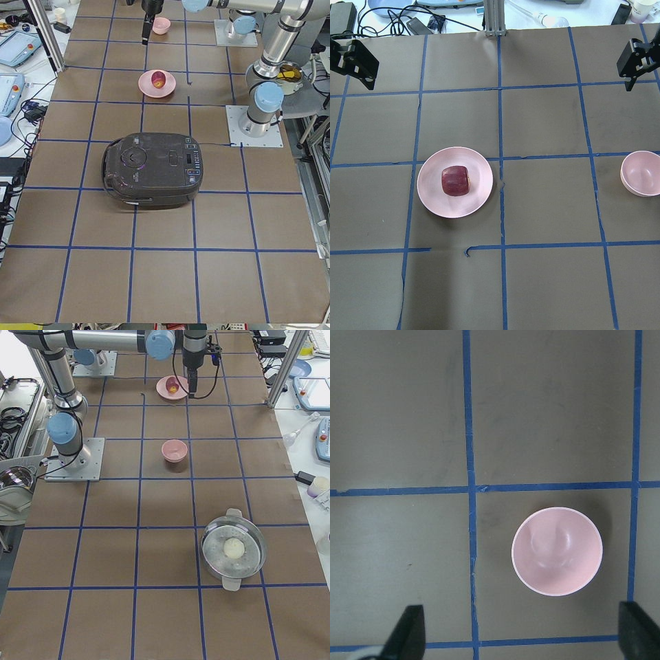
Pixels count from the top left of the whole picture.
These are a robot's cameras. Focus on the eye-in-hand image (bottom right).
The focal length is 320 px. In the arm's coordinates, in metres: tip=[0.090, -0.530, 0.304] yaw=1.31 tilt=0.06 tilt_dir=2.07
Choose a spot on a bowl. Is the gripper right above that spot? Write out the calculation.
Bowl: at (556, 550)
Going straight down, the gripper lands at: (497, 522)
Offset right in the image: about 0.085 m
Offset up in the image: about -0.044 m
Image right, in the arm's axes = (cos(yaw), sin(yaw)) = (cos(1.31), sin(1.31)) = (0.258, 0.966)
Image up, in the arm's axes = (-sin(yaw), cos(yaw)) = (-0.966, 0.258)
Move = offset right * image right + offset up * image up = 0.085 * (0.258, 0.966) + (-0.044) * (-0.966, 0.258) = (0.064, 0.071) m
Target = tip + move = (0.090, -0.530) + (0.064, 0.071) = (0.154, -0.459) m
Length of the move = sqrt(0.064^2 + 0.071^2) = 0.096 m
Lined up (within 0.02 m)? 0.096 >= 0.02, so no
